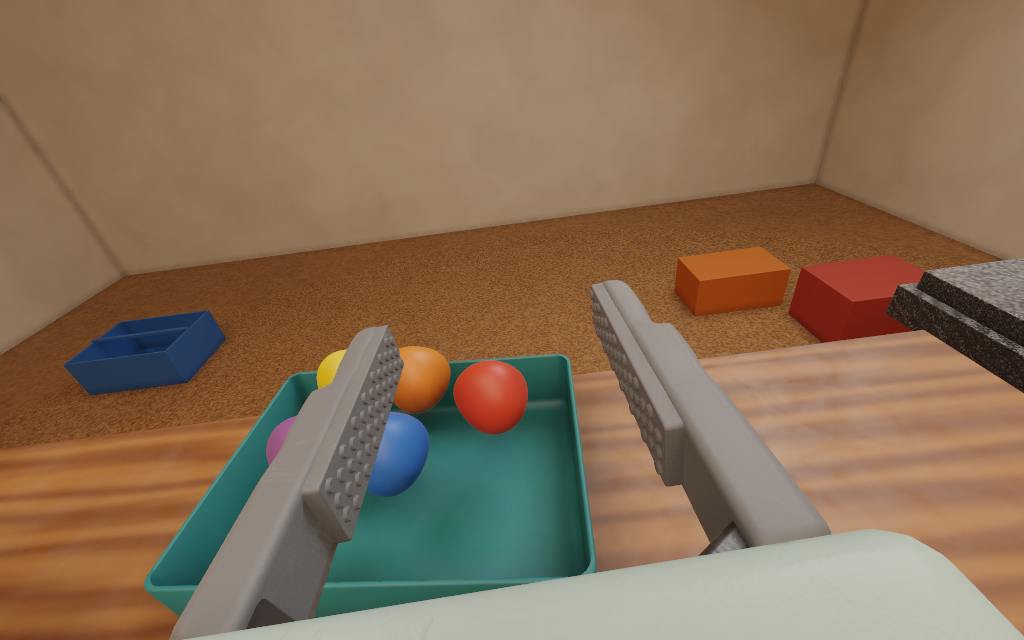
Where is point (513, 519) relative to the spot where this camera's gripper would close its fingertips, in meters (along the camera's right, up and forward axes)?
(0.007, -0.124, 0.123)

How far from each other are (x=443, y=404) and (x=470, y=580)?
0.168 metres

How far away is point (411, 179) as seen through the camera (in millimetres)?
2688

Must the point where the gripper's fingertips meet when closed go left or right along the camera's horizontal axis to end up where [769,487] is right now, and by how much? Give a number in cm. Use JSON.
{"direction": "right", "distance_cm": 4.2}

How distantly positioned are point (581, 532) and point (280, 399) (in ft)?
0.766

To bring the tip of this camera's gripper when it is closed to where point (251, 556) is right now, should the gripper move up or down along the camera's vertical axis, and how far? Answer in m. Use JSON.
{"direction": "down", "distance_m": 0.037}

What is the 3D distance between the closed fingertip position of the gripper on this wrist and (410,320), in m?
1.904

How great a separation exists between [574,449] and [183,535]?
22.6 cm

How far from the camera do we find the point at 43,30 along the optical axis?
2.173m

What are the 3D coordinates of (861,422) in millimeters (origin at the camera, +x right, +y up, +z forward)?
(242, -71, 291)

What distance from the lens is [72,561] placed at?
0.895ft

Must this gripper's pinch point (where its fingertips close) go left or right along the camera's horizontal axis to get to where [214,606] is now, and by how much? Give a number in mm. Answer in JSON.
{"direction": "left", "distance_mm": 35}

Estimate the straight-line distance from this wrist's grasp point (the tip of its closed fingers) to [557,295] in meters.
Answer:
1.895

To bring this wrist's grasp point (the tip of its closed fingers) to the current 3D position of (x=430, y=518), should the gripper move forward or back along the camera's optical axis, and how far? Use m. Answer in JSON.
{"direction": "forward", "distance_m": 0.131}

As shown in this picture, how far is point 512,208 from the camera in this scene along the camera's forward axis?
111.40 inches

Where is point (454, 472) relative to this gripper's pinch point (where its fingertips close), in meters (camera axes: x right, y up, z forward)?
(-0.034, -0.107, 0.157)

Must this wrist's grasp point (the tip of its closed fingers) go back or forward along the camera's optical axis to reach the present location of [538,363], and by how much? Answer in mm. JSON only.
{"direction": "forward", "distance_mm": 181}

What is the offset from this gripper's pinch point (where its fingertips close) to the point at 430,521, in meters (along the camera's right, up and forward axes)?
(-0.045, -0.128, 0.129)

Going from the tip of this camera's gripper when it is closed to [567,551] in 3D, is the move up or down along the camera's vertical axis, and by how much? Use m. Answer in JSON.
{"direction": "down", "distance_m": 0.132}

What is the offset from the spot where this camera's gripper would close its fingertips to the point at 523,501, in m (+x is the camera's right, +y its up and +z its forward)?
(0.013, -0.117, 0.133)
